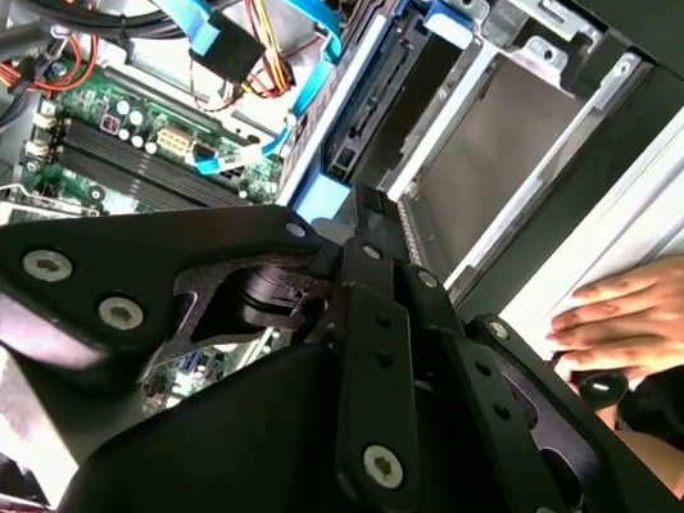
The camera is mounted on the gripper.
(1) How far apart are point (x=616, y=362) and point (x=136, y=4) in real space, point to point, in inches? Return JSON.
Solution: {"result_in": 16.4}
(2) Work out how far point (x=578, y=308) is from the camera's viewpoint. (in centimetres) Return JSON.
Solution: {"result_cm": 44.2}
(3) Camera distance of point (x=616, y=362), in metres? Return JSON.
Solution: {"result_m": 0.403}
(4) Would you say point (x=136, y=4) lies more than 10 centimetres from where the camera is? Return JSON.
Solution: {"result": true}
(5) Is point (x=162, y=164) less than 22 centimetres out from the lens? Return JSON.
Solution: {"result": false}
